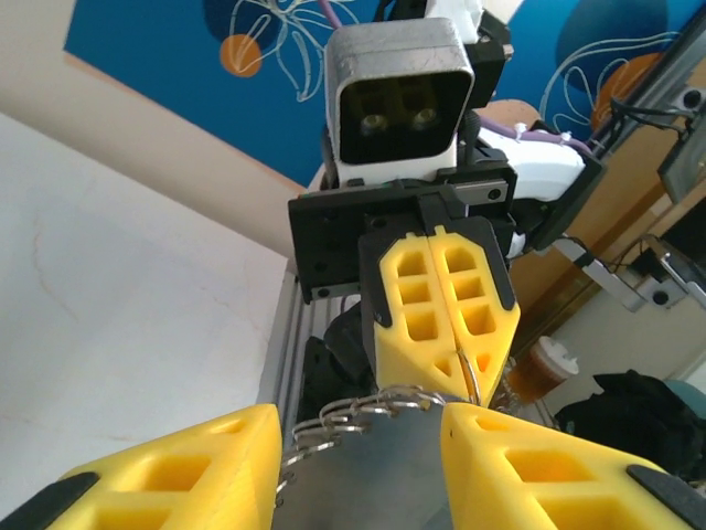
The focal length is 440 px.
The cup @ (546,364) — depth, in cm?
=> Approximately 81.8 cm.
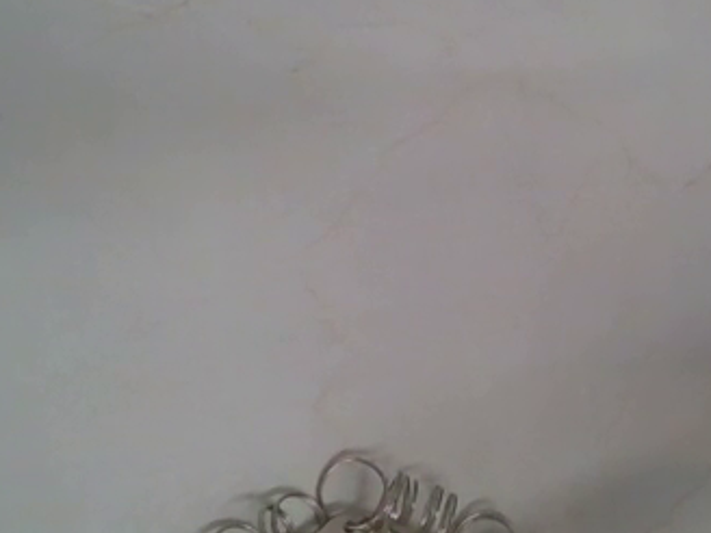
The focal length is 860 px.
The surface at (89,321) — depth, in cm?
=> Approximately 25.9 cm.
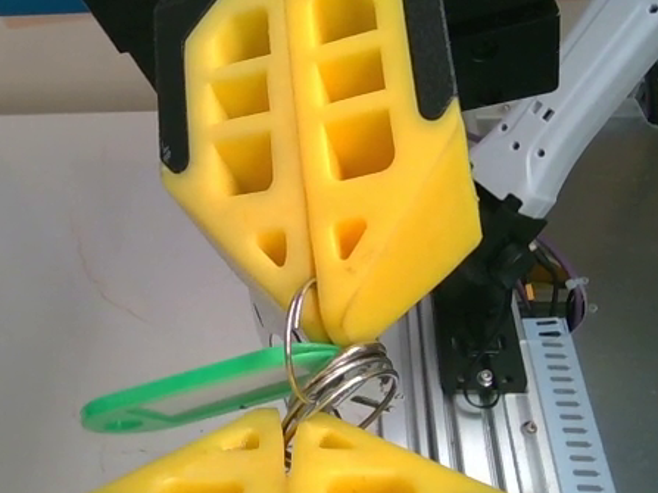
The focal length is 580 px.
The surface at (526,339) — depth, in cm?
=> Approximately 53.4 cm.
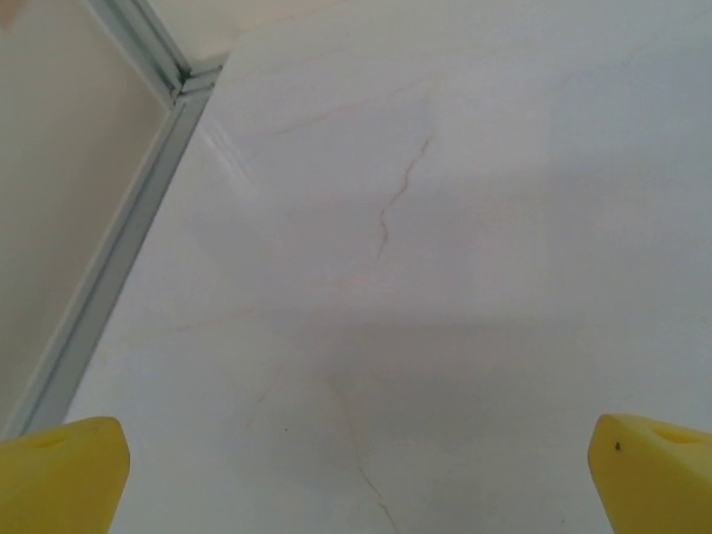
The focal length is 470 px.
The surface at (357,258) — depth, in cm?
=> Approximately 26.1 cm.
